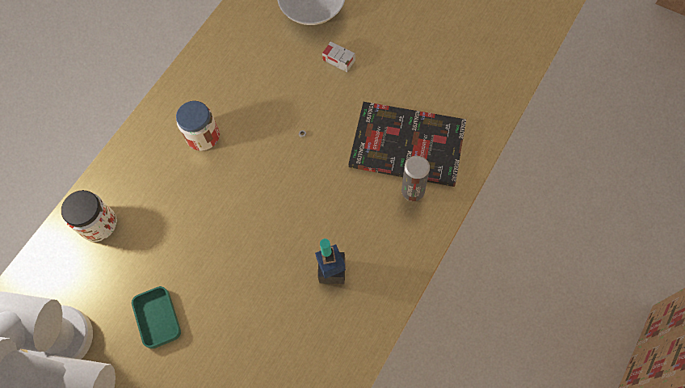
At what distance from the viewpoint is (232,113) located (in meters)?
1.571

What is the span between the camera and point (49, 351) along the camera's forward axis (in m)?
1.302

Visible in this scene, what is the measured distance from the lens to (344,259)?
137.2 centimetres

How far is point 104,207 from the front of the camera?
1.402 meters

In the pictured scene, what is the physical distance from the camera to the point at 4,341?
107.0 centimetres

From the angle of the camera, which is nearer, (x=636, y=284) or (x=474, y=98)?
(x=474, y=98)

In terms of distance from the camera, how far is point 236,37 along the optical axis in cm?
165.7

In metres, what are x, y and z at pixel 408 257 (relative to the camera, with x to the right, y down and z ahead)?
(0.144, 0.139, 1.416)

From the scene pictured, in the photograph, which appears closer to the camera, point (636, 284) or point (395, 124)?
point (395, 124)

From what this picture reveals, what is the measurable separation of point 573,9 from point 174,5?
68.26 inches

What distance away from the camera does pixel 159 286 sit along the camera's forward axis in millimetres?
1390

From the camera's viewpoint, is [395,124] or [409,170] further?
[395,124]

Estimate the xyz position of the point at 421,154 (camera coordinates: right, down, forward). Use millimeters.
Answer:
(182, -90, 1491)

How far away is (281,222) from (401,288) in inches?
12.05

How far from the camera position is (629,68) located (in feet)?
8.362

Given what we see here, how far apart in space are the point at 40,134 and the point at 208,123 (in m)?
1.382

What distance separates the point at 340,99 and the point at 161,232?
524 mm
